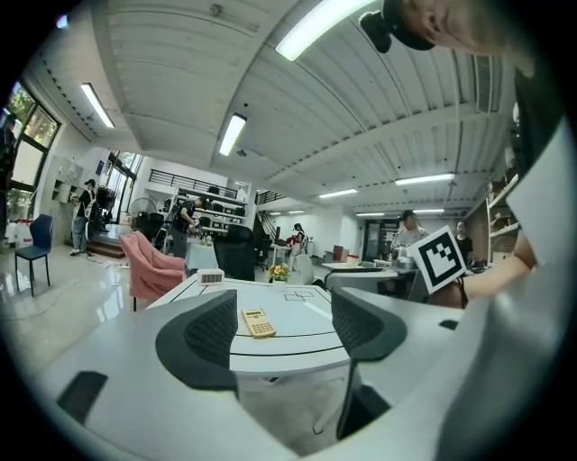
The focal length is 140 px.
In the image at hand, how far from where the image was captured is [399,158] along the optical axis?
212.0 centimetres

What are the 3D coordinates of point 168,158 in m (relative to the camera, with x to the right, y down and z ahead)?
(-3.160, -1.851, 2.718)

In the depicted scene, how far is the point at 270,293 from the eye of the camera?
0.66 m

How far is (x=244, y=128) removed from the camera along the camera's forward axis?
2113 millimetres

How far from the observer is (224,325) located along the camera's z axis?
2.61 inches

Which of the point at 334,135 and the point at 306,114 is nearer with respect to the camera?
the point at 306,114

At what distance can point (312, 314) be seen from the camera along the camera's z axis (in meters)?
0.50

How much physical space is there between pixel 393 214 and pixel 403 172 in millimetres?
2503

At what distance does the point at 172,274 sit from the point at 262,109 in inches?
96.53

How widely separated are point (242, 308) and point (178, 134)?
11.427 feet

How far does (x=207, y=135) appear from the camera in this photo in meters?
2.20

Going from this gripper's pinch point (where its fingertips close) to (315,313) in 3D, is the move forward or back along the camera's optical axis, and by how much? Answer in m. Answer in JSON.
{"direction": "forward", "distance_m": 0.403}

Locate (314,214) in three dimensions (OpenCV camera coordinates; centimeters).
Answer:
(111.9, -49.3, 538.4)

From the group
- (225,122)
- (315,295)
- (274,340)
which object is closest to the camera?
(274,340)

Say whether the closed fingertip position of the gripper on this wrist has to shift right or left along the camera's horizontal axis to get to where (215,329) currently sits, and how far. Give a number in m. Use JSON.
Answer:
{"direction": "left", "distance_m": 0.046}

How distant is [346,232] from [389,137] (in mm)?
3775

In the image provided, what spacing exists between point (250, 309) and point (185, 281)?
384 mm

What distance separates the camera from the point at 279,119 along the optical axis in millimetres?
1868

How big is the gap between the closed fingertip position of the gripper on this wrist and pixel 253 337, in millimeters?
363

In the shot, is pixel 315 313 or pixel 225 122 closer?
pixel 315 313

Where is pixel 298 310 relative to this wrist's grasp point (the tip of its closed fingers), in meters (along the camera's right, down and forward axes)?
(0.046, 0.309, 0.424)

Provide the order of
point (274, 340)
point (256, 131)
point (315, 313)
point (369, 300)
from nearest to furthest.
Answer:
point (369, 300) < point (274, 340) < point (315, 313) < point (256, 131)

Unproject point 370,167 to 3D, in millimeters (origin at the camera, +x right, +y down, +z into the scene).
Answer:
(1999, -1399, 2764)

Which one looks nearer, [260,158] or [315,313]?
[315,313]

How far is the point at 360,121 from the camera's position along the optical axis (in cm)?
160.5

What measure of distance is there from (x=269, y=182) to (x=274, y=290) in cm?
419.9

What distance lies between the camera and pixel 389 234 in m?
4.49
